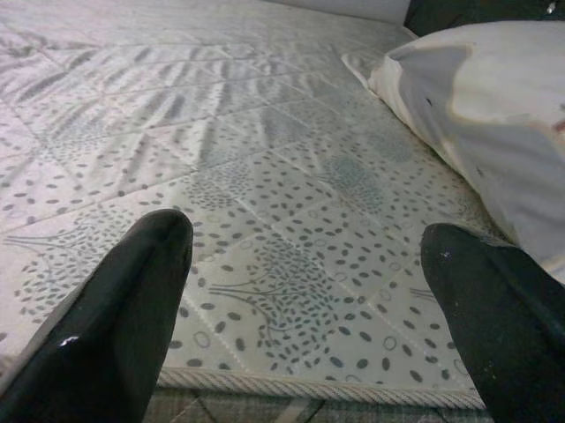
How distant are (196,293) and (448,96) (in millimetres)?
389

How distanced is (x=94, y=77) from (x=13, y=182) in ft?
0.837

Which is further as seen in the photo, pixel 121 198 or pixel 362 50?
pixel 362 50

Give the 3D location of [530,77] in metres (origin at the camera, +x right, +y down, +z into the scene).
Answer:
(0.249, -0.139, 0.368)

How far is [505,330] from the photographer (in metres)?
0.067

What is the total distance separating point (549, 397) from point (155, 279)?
7.3 cm

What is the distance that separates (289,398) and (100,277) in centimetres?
17.3

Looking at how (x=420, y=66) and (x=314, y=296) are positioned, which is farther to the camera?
(x=420, y=66)

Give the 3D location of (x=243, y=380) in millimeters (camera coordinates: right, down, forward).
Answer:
(-25, 97, 207)

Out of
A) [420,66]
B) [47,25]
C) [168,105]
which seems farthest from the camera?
[47,25]

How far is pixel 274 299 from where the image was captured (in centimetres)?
25.4

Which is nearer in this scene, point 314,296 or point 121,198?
point 314,296

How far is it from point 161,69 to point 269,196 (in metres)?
0.352

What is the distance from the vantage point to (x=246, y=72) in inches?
24.62

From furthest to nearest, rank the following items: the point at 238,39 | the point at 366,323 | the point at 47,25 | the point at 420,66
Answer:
the point at 238,39 → the point at 47,25 → the point at 420,66 → the point at 366,323

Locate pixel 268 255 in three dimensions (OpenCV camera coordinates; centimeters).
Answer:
(-1.5, 3.4, 28.7)

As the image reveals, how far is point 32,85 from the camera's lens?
443 mm

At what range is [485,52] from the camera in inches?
17.34

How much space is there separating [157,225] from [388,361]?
20.1cm

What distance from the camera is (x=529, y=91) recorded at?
0.355 meters

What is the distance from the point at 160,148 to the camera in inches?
14.98

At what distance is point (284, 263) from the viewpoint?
284 millimetres

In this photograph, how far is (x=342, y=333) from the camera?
0.243 meters
